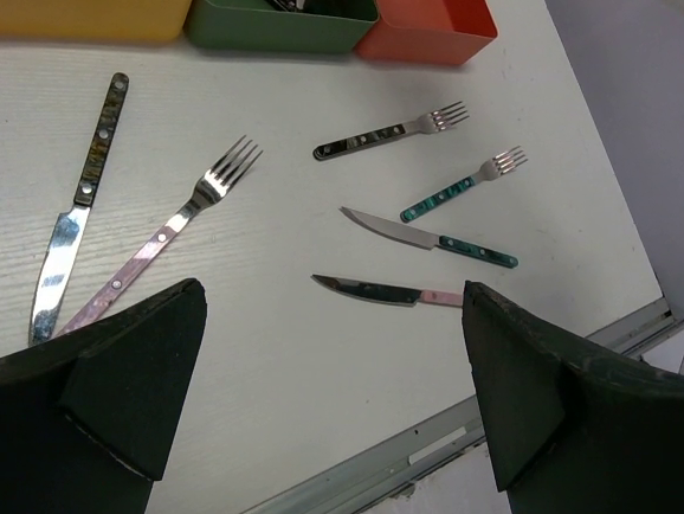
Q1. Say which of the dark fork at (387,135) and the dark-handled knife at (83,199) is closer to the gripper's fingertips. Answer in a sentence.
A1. The dark-handled knife is nearest.

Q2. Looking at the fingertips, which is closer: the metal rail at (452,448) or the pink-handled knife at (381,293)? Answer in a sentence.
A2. The pink-handled knife is the closer one.

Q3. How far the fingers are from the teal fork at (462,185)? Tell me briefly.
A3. 41.1cm away.

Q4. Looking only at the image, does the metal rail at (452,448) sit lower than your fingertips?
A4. Yep.

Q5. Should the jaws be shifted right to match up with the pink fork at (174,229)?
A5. Nope

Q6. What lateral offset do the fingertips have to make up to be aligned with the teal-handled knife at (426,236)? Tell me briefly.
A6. Estimate: 8.5cm to the right.

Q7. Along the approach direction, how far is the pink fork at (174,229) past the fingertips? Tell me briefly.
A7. Approx. 15.2cm.

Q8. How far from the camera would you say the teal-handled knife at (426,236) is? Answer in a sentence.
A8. It's about 48.8cm away.

